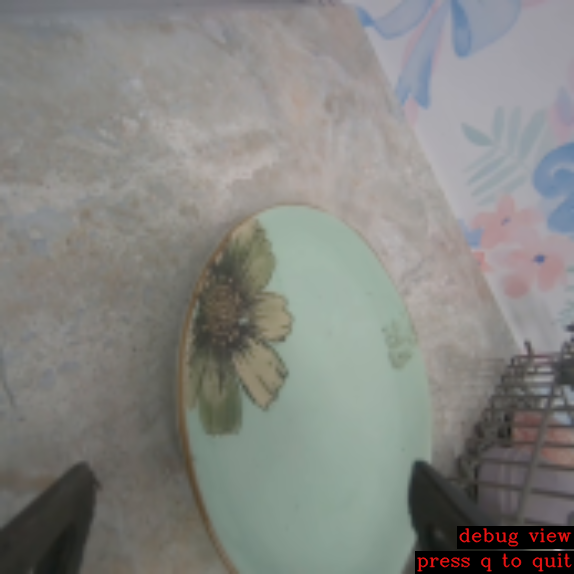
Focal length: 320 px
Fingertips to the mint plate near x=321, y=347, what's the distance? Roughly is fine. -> 12 centimetres
